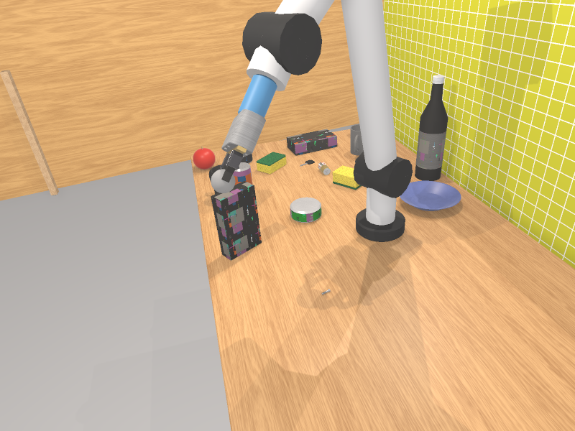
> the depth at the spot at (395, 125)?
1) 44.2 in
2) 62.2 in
2) 62.2 in
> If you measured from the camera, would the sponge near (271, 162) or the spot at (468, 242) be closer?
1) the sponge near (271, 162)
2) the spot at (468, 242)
2) the spot at (468, 242)
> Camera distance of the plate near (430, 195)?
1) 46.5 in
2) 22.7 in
1) 46.5 in
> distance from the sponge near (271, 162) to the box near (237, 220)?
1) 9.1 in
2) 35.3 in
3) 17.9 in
3) 17.9 in
